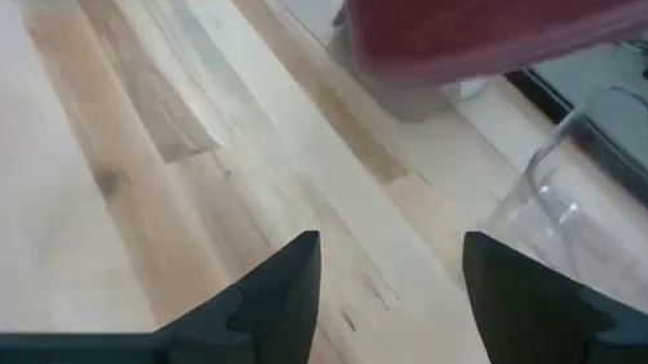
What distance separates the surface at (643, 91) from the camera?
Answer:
2212 mm
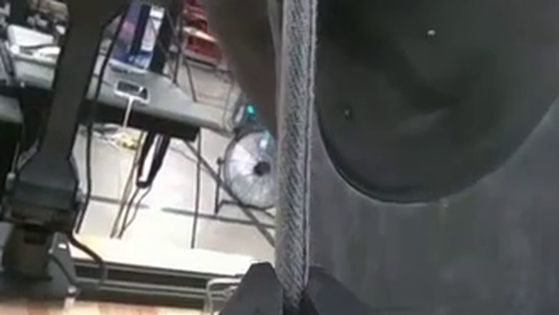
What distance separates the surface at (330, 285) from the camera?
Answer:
94 mm
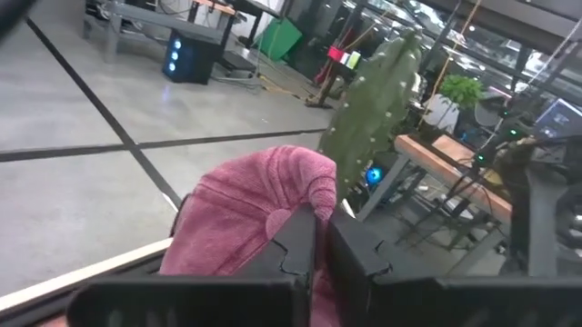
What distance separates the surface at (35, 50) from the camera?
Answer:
2457 mm
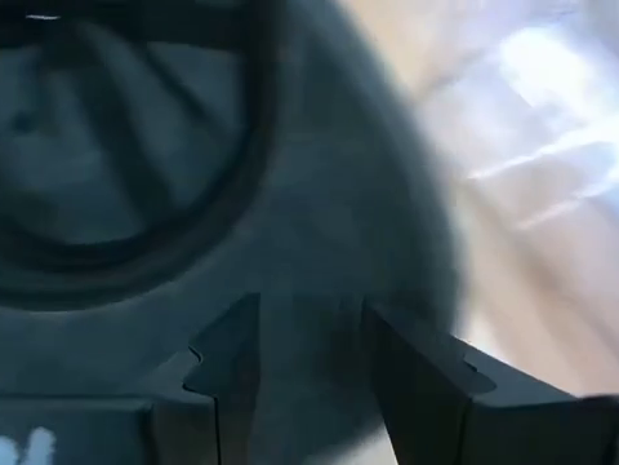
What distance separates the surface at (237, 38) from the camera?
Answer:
147 mm
